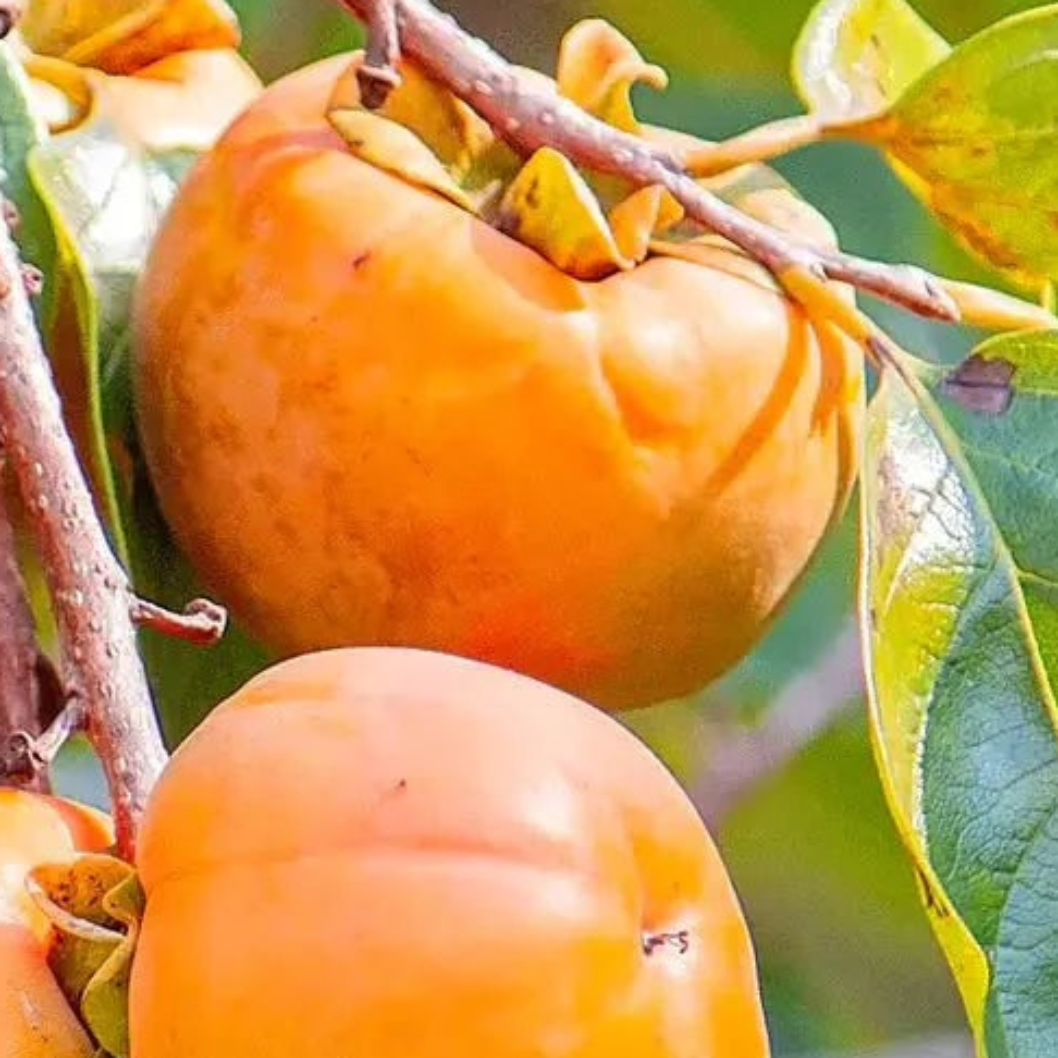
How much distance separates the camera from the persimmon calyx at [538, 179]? About 53.5 centimeters.
